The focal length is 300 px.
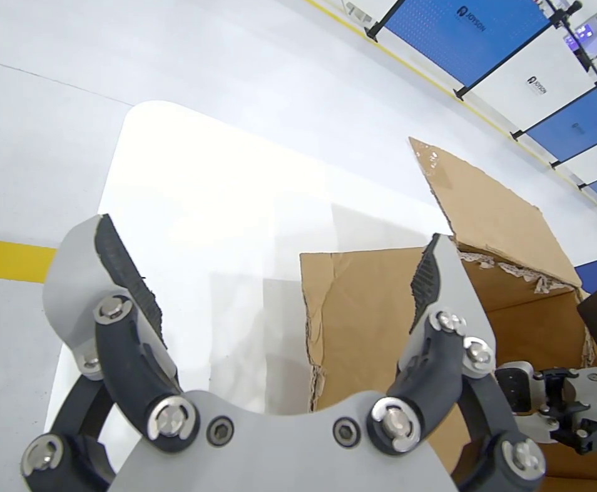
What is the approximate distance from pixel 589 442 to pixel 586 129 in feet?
16.550

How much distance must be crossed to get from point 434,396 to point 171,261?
0.809ft

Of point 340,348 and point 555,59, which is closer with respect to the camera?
point 340,348

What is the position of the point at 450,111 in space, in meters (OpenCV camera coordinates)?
(1.535, -1.349, 2.947)

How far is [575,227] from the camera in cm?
371.3

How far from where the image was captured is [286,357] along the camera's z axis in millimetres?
300

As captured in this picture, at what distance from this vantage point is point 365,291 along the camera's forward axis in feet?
0.682

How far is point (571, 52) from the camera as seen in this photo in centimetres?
280.0

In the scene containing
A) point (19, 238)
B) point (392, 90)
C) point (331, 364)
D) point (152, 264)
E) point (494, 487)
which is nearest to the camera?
point (494, 487)

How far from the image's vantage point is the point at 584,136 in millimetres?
3723

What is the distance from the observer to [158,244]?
10.45 inches

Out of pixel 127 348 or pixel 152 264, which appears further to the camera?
pixel 152 264

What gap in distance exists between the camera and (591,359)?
0.374 meters

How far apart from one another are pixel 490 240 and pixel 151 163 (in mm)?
321

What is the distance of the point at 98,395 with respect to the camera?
3.10 inches

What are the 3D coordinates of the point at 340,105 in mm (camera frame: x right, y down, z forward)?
(270, -886, 1844)

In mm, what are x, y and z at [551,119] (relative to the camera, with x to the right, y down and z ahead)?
(3064, -1524, 3490)

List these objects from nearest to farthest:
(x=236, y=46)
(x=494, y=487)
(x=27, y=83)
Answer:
1. (x=494, y=487)
2. (x=27, y=83)
3. (x=236, y=46)

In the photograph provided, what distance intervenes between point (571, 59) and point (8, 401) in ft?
15.554

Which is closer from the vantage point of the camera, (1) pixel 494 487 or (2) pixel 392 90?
(1) pixel 494 487

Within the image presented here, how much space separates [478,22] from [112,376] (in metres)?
3.711

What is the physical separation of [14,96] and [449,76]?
3657 mm

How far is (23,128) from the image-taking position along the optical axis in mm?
803
